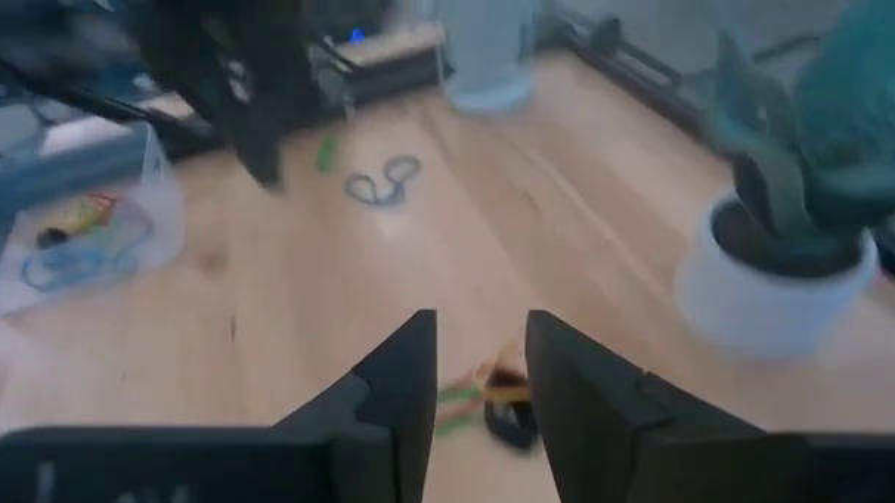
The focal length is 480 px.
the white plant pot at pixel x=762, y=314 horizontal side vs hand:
Right.
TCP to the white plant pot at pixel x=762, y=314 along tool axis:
172 mm.
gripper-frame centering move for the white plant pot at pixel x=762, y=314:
195 mm to the right / 79 mm down.
